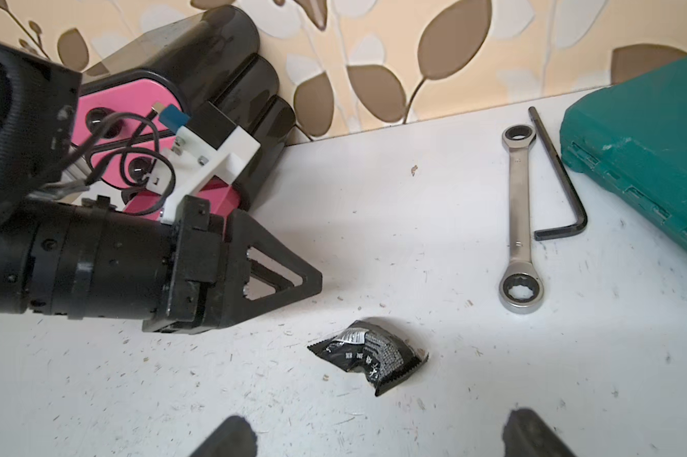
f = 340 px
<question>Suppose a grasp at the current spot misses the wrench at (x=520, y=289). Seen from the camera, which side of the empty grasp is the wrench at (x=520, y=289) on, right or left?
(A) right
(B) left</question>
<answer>A</answer>
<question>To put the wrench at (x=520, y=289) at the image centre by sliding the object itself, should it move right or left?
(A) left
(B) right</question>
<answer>A</answer>
